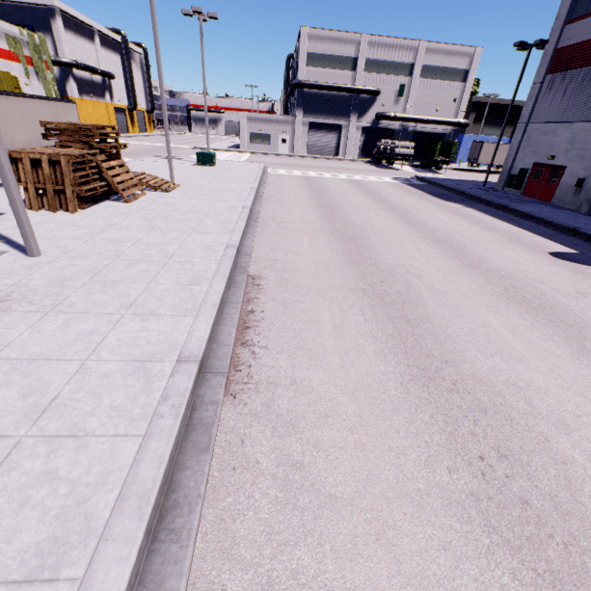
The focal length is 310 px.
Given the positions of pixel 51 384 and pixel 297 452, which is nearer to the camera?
pixel 297 452

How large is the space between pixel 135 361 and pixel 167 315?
1245mm

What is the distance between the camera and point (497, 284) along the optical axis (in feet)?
28.1

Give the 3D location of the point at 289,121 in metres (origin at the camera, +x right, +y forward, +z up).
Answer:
(-0.82, 45.27, 25.28)

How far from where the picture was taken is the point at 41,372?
164 inches

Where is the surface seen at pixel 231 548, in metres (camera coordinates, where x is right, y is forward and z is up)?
(-0.58, 2.78, -2.29)

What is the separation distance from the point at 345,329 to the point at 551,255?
10.4 metres

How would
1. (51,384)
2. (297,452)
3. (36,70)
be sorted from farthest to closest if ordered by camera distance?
(36,70), (51,384), (297,452)

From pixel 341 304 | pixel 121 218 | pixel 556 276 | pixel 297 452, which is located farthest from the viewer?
pixel 121 218

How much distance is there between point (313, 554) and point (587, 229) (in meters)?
18.8

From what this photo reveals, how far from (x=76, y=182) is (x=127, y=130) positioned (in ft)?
217

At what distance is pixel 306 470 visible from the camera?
3.46 m

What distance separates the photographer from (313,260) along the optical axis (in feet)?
30.2

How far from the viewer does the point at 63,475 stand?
9.84 ft

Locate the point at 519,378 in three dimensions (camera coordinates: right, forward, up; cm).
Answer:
(375, 510, -139)

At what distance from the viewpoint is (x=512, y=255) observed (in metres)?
11.0

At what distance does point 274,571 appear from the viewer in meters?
2.65

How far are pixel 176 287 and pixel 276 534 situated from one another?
4.96 meters

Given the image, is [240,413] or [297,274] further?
[297,274]

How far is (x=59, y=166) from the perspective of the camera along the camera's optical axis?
415 inches

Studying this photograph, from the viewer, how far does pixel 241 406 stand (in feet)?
13.8

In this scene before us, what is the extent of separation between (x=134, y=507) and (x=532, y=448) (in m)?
4.64
